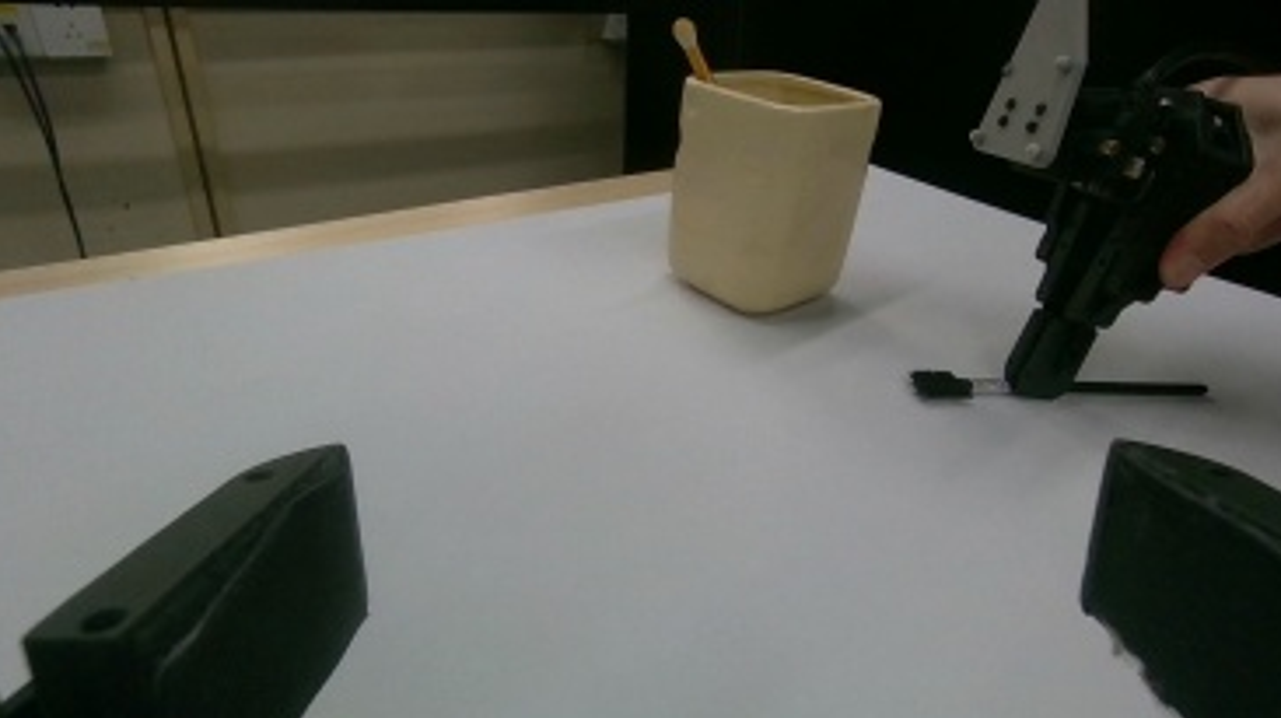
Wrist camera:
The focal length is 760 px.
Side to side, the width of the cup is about 0.101 metres.
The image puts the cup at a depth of 0.371 metres.
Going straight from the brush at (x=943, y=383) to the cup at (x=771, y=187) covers 0.126 metres.
